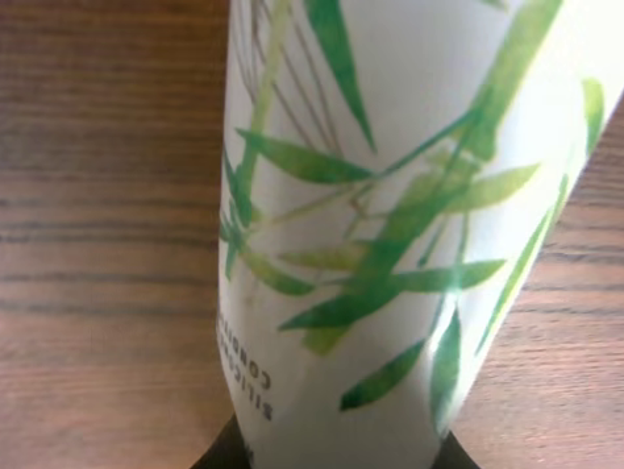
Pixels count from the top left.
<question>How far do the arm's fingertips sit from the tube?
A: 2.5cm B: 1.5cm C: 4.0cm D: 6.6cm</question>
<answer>D</answer>
